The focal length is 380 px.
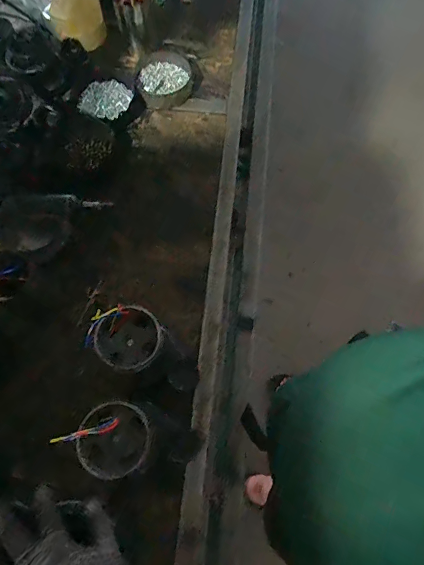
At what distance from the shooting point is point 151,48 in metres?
0.950

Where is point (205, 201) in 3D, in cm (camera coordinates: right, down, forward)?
(-1.5, -17.9, 82.6)

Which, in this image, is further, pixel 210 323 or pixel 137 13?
pixel 137 13

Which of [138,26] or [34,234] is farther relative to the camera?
[138,26]

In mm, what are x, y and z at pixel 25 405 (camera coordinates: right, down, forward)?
(-320, 209, 651)

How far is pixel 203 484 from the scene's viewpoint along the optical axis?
664 mm

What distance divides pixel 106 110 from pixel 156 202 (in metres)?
0.259

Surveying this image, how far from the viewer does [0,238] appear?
2.499ft

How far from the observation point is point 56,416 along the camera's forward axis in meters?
0.662

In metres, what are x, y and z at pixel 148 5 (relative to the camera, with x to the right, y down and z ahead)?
(-0.154, -0.676, 0.900)

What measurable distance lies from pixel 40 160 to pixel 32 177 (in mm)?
44

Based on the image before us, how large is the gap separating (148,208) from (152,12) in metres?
0.511

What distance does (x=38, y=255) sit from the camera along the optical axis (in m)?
0.795

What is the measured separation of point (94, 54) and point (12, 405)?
2.718 ft

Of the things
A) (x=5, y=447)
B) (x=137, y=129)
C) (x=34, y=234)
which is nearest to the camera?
(x=5, y=447)

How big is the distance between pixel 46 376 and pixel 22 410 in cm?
6.5

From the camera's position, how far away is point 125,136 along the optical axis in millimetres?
856

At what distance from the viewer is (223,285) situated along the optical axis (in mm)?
742

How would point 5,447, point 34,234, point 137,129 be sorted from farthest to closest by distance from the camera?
point 137,129, point 34,234, point 5,447

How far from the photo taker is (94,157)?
0.830 meters

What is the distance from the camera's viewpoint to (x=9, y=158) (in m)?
0.757

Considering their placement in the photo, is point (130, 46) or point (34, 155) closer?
point (34, 155)

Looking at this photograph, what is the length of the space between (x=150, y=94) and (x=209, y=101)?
0.472ft
